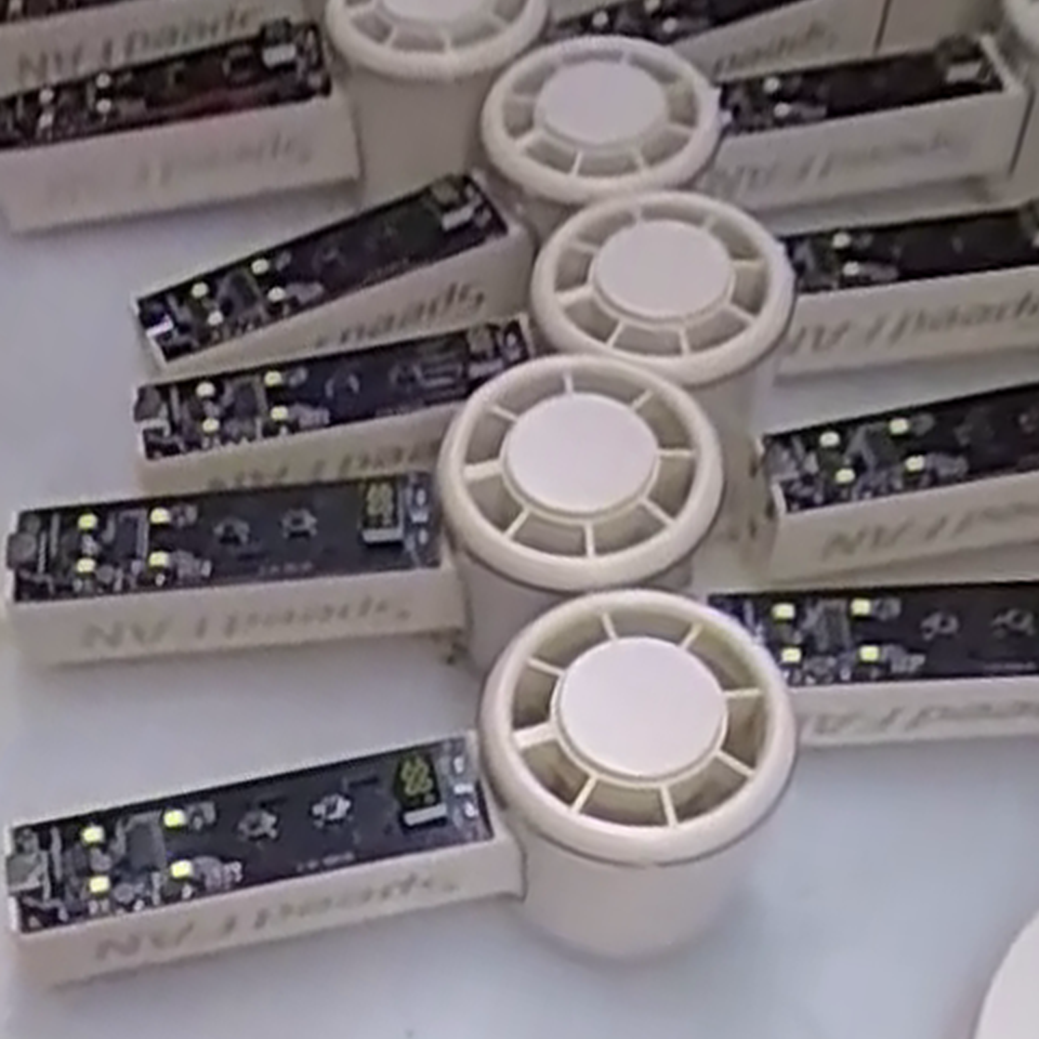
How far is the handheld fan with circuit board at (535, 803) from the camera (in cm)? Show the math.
Endpoints: (8, 833), (777, 803)
True size ≈ 15.3 cm
Size in pixels = √((777 − 8)² + (833 − 803)²) = 770 px
Focal length ≈ 1560 px
Depth = focal length × true size ÷ size in pixels = 1560 × 15.3 ÷ 770 = 31.0 cm
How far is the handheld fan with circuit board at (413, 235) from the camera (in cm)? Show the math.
Endpoints: (161, 377), (677, 53)
True size ≈ 15.1 cm
Size in pixels = √((677 − 161)² + (377 − 53)²) = 609 px
Depth = focal length × true size ÷ size in pixels = 1560 × 15.1 ÷ 609 = 38.7 cm
